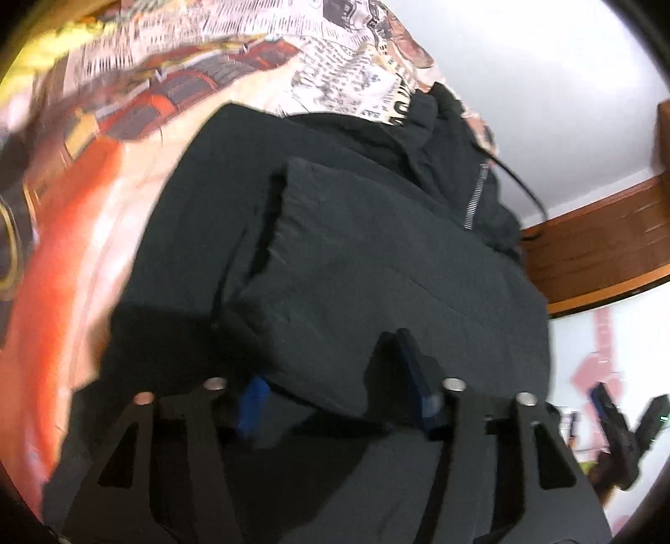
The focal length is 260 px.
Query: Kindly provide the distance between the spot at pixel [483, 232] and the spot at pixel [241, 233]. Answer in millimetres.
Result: About 256 mm
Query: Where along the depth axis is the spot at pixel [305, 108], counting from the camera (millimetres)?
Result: About 255 mm
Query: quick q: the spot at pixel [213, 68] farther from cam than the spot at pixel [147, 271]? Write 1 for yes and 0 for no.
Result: 1
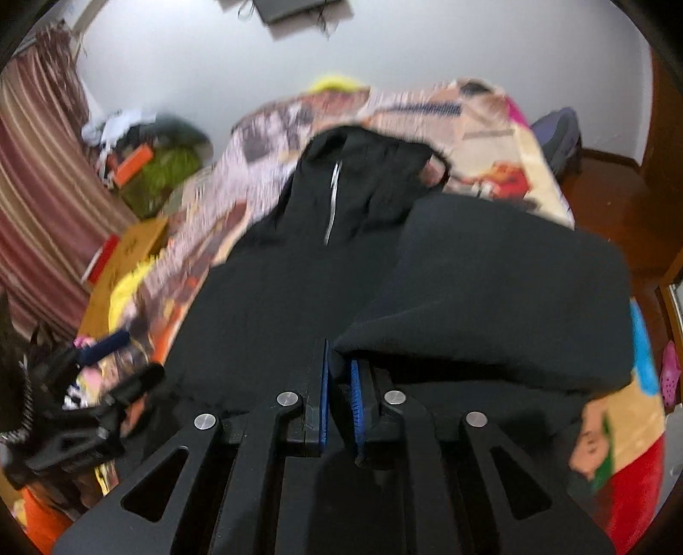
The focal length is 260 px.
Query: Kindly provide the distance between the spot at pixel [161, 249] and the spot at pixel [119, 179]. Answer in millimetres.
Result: About 830 mm
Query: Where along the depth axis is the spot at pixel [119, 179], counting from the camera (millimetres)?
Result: About 1011 mm
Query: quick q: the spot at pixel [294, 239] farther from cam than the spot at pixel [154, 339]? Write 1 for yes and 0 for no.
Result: 0
